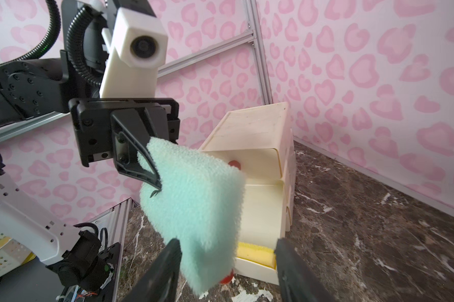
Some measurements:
Operator: Side of the sponge at (193, 212) with respect to the end effector: left or right? Reply in plain English.
Robot: Relative to the gripper, the sponge at (193, 212) is on the left.
Operator: How much further along its pointing direction must the tool tip go to reach the level of the sponge at (193, 212) in mm? Reply in plain English.
Robot: The approach depth from the fingertips to the sponge at (193, 212) is about 14 mm.
Operator: In the wrist-mounted camera's picture, how far above or below the tool's aim does the sponge at (193, 212) appear in mm? Reply in plain English.
Robot: From the hand camera's perspective, the sponge at (193, 212) is offset from the gripper centerline by 10 mm up.
